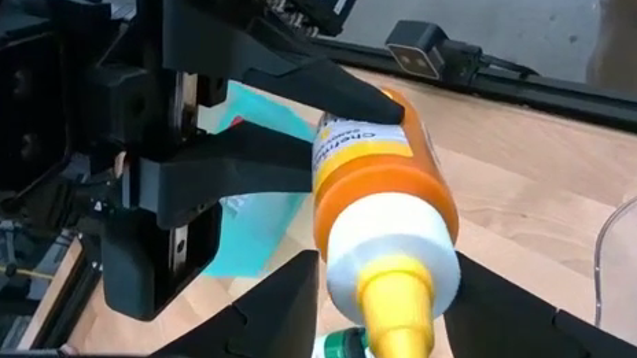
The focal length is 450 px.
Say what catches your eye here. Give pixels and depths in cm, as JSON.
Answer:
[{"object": "white cap", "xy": [390, 237], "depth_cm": 9.0}]

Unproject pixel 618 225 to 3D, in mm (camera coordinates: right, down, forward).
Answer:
(188, 29, 268)

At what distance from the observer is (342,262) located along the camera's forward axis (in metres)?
0.092

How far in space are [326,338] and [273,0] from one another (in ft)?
1.951

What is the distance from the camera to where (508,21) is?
1367 mm

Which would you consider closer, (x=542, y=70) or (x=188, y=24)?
(x=188, y=24)

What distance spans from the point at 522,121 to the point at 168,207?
282 mm

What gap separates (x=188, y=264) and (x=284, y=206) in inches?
10.04

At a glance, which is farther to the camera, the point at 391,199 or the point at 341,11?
the point at 341,11

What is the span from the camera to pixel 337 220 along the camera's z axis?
106 millimetres

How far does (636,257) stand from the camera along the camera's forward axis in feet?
0.841

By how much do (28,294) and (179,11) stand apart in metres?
2.526

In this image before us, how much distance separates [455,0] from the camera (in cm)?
154.5

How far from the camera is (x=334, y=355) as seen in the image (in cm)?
33.4

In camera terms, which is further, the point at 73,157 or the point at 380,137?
the point at 73,157

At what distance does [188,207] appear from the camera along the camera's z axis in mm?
163

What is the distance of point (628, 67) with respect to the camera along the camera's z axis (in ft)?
2.597

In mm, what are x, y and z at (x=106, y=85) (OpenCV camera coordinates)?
(-66, -29, 141)
